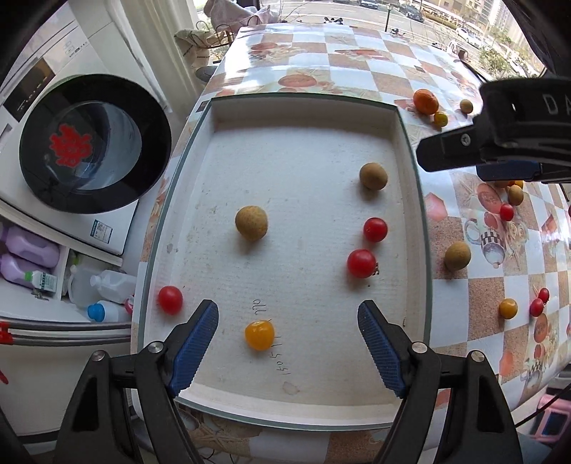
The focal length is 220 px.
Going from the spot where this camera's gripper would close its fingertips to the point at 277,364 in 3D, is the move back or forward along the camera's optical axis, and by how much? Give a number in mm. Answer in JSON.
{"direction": "forward", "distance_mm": 19}

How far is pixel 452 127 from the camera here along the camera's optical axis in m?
0.217

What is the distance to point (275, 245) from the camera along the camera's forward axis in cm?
17.7

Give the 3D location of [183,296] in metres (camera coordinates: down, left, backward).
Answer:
(0.045, 0.089, -0.171)

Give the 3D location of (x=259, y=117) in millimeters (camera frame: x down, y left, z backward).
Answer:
(-147, 33, -225)

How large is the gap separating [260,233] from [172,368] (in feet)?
0.387

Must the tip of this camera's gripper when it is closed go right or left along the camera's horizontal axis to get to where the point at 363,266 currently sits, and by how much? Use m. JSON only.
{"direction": "right", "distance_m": 0.055}

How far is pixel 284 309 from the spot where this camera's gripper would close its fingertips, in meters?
0.035

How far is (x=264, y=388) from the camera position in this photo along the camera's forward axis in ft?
0.473

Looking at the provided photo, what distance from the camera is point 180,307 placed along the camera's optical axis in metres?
0.159

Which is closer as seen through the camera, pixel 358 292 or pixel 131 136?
pixel 358 292

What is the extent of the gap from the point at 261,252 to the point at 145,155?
546 millimetres

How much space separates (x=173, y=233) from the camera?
17.9 centimetres

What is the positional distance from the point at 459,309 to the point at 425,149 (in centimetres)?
15.5

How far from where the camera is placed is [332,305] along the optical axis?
160mm

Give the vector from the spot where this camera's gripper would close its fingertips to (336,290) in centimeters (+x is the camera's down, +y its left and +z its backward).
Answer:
(0.1, -3.8, -3.3)

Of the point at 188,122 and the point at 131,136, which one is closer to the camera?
the point at 188,122

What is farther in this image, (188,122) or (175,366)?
(188,122)

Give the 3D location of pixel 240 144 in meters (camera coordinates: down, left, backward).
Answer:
(-0.107, 0.051, -0.215)

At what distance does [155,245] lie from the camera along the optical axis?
15.5 centimetres

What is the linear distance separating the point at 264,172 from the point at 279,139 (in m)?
0.045

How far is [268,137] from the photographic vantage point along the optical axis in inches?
8.47

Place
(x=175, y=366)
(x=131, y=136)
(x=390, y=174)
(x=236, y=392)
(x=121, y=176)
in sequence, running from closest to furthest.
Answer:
(x=175, y=366) → (x=236, y=392) → (x=390, y=174) → (x=131, y=136) → (x=121, y=176)

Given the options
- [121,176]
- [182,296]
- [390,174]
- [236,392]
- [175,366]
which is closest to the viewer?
[175,366]

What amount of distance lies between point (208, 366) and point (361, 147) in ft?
0.819

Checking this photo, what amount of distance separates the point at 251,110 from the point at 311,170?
0.107m

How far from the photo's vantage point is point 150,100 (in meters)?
0.346
